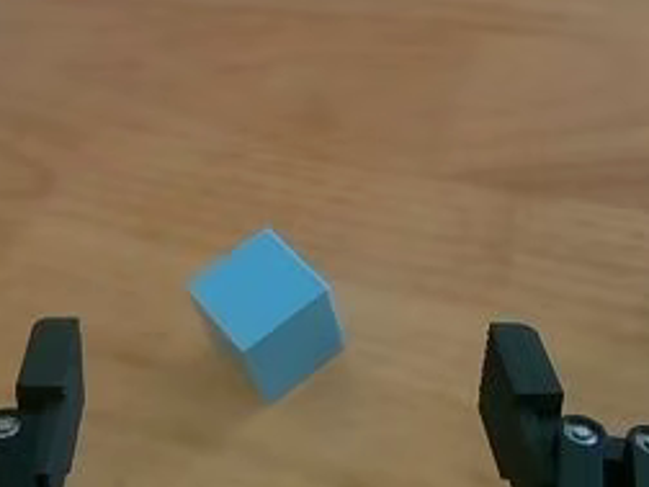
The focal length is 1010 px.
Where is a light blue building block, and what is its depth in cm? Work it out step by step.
Location: (263, 302)
Opposite edges: (228, 257), (316, 367)
Size in the image = √((316 - 228)² + (367 - 257)²) = 141 px
Physical size ≈ 4.1 cm
Depth = focal length × physical size / size in the image = 1010 × 4.1 / 141 = 29.4 cm
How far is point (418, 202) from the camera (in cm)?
33.1
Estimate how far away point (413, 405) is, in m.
0.280
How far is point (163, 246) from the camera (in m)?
0.346
